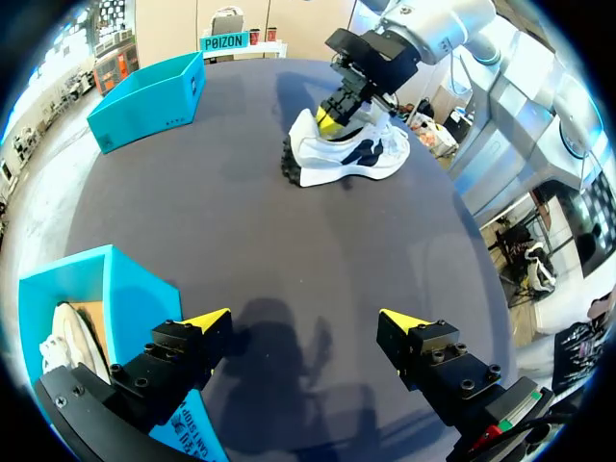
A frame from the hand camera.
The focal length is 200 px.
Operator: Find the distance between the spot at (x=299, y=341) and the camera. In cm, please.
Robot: 22.9
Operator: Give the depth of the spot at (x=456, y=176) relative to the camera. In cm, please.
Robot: 66.9
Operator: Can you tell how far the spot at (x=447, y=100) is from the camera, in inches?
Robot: 70.3
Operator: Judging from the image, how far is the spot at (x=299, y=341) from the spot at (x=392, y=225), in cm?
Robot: 24.0
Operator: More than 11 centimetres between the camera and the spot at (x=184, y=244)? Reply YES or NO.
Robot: YES
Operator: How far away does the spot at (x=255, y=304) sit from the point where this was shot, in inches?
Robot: 9.5
